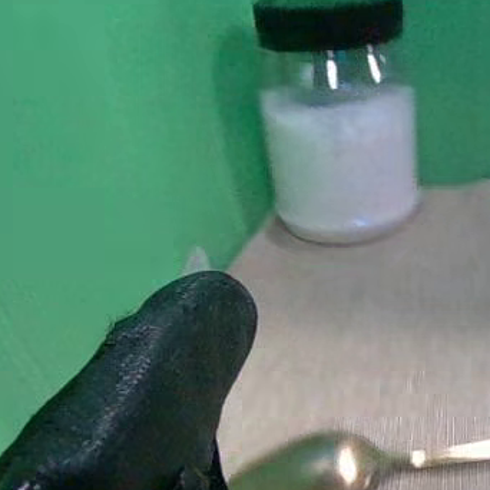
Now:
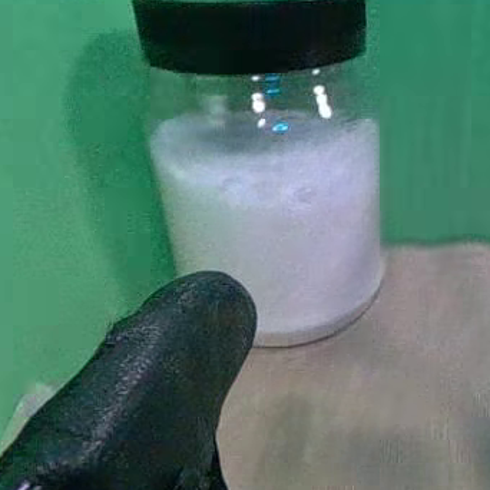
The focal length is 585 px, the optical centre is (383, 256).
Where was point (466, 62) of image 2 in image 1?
[479, 44]
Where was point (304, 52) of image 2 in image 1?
[363, 36]
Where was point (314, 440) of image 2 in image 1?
[366, 297]
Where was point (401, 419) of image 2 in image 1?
[426, 287]
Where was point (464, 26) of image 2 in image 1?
[477, 18]
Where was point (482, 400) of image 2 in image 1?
[483, 278]
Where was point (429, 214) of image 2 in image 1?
[454, 161]
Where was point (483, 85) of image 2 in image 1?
out of view
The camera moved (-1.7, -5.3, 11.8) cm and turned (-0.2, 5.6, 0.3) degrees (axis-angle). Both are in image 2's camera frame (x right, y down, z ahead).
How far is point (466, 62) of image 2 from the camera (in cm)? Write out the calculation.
Match in image 1: (479, 44)
Lens distortion: small
With the camera's turn undone = (479, 44) rotated by (0.2, -5.6, -0.3) degrees = (420, 44)
Shift in x = 420 - 466 = -46 px
Pixels from centre = 420 - 383 = 37 px
Depth = (focal length × move right - pixels from centre × move ahead) / shift = (585 × (-1.7) - 37 × 11.8) / (-46) = (-994.5 - 436.6) / (-46) = -1431.1 / (-46) = 31.1 cm
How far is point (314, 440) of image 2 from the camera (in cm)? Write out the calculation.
Match in image 1: (366, 297)
Lens distortion: small
With the camera's turn undone = (366, 297) rotated by (0.2, -5.6, -0.3) degrees = (309, 295)
Shift in y = 295 - 440 = -145 px
Pixels from centre = 295 - 256 = 39 px
Depth = (focal length × move down - pixels from centre × move ahead) / shift = (585 × (-5.3) - 39 × 11.8) / (-145) = (-3100.5 - 460.2) / (-145) = -3560.7 / (-145) = 24.6 cm
